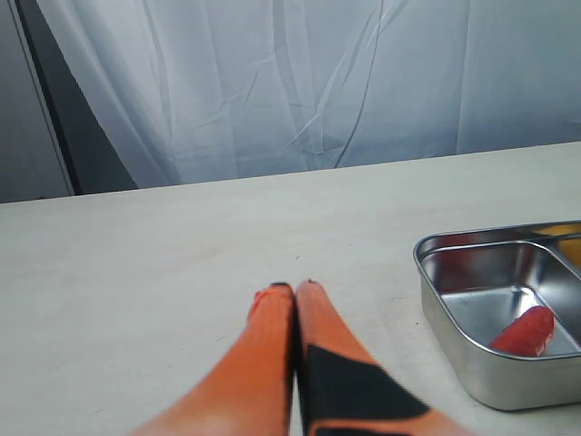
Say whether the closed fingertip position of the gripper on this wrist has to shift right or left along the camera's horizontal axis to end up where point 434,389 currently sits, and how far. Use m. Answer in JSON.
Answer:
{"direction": "right", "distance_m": 0.108}

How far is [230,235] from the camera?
0.557 m

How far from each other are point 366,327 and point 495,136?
0.571 m

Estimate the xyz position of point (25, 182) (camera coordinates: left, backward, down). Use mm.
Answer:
(579, -991, -35)

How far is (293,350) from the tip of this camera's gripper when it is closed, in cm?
2.0

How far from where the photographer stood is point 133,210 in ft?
2.091

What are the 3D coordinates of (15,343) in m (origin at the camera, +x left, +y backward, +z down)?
(0.251, -0.414, 0.134)

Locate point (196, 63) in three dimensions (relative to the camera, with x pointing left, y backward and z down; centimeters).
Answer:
(14.8, -71.2, -21.4)

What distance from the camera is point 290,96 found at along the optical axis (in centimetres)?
75.3

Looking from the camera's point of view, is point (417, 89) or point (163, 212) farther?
point (417, 89)

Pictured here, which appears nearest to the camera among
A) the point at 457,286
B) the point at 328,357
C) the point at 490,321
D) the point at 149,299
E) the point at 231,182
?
the point at 328,357

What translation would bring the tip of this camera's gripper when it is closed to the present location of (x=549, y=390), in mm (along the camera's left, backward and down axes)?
(-171, -180, 96)

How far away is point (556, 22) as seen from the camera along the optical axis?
2.438ft

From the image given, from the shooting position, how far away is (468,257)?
417 millimetres

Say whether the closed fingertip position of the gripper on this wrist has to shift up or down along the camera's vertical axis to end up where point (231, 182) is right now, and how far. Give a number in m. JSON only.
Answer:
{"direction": "up", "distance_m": 0.057}

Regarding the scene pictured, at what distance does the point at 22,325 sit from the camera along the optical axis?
43.5cm

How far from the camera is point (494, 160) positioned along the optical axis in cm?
71.0

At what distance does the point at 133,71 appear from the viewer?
709 millimetres

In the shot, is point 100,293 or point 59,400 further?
point 100,293

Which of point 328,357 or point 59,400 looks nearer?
point 328,357

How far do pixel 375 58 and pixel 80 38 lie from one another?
1.533 ft

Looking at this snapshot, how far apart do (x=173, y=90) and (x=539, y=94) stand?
2.081 feet

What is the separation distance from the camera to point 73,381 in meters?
0.369

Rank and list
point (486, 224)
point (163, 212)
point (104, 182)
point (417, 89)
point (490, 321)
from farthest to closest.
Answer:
1. point (104, 182)
2. point (417, 89)
3. point (163, 212)
4. point (486, 224)
5. point (490, 321)

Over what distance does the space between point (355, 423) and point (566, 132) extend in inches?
37.07

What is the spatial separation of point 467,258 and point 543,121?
0.540m

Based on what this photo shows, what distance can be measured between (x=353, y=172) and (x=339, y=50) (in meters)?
0.202
